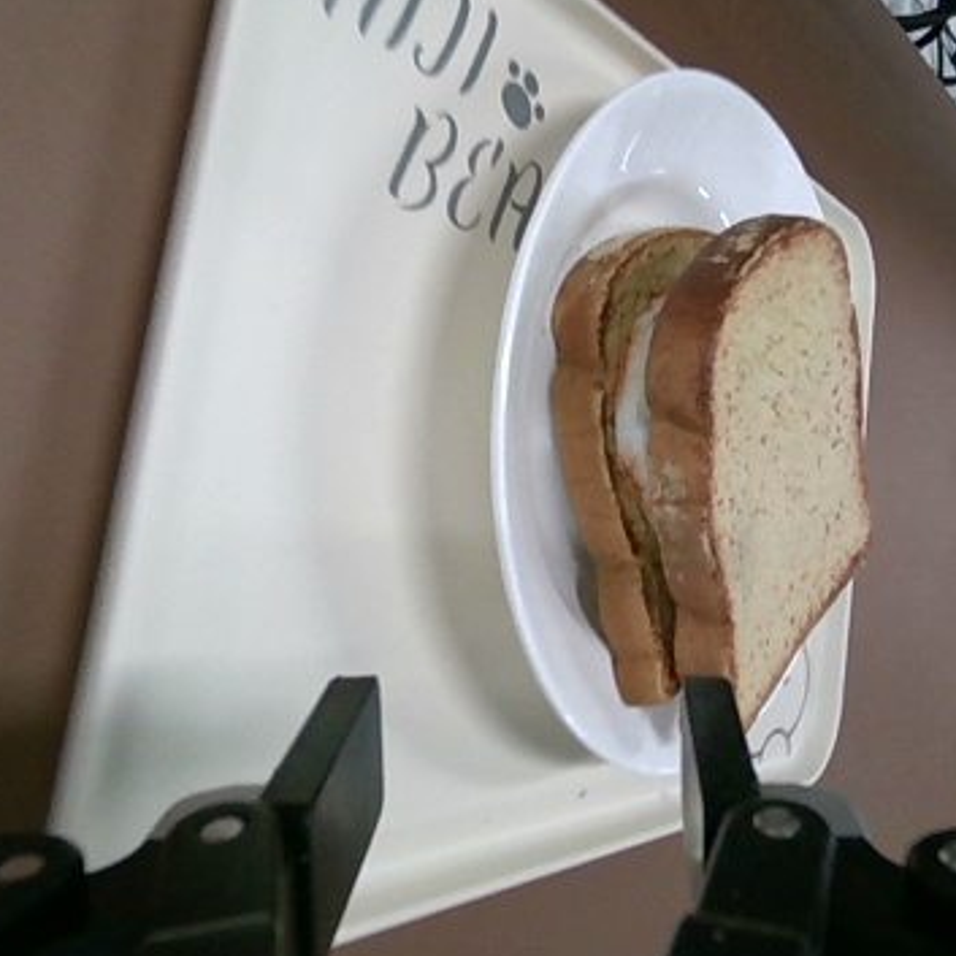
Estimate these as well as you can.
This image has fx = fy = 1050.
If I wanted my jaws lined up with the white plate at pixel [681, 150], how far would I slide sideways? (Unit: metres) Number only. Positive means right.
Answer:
0.038
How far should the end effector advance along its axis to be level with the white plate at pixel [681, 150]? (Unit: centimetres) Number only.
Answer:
19.9
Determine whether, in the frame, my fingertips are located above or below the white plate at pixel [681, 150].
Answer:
below
